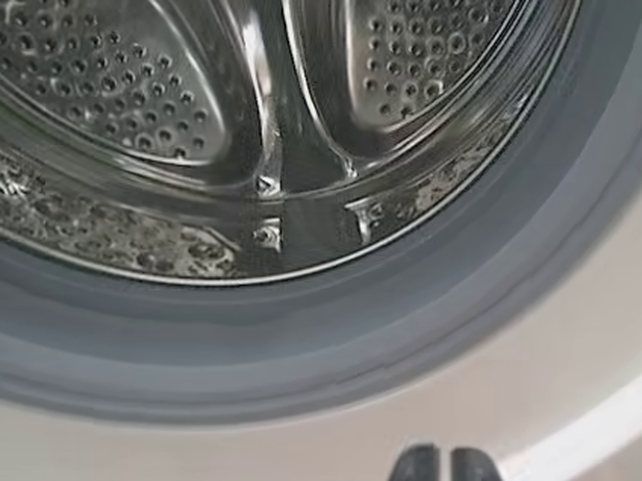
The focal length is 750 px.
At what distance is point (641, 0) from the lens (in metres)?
0.217

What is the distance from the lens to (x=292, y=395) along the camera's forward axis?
0.290m

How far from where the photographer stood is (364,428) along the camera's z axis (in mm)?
301

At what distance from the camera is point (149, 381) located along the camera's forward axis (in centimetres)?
28.5

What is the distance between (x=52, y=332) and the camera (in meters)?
0.286

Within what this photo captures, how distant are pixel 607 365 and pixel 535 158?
90 millimetres

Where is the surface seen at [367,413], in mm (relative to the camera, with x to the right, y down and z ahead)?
(19, 70, 297)

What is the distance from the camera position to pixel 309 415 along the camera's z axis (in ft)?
0.970

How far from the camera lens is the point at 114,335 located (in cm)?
28.9

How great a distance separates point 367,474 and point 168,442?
0.082m

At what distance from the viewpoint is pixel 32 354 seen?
0.908ft

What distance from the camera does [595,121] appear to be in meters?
0.232

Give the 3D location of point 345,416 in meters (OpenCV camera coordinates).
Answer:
(0.010, 0.071, 0.298)

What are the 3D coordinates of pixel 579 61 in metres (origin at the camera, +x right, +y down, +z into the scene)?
(0.086, -0.060, 0.248)
